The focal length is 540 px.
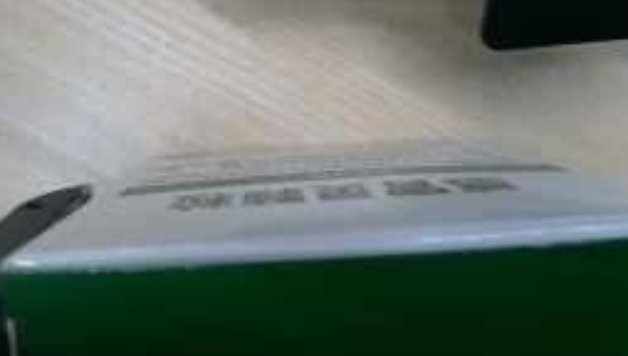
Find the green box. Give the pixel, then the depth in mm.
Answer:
(362, 352), 54 mm

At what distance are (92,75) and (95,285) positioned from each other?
0.084m

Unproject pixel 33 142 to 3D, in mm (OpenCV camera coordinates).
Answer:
(-67, -8, 122)

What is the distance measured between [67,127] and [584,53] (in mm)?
123

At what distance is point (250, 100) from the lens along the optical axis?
0.125 m

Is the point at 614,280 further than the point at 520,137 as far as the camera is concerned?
No

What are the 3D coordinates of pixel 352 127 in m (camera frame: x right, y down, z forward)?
(0.009, -0.012, 0.129)

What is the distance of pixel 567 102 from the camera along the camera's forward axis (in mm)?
132

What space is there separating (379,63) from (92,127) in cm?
6.9

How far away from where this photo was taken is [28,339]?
0.051 m

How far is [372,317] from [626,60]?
0.110 meters

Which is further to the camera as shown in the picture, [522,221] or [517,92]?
[517,92]

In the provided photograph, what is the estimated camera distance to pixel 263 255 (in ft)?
0.168

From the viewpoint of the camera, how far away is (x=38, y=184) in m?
0.124

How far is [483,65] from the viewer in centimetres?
12.9

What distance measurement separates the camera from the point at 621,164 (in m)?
0.136

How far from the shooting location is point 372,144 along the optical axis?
13.0cm

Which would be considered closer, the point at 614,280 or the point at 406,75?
the point at 614,280
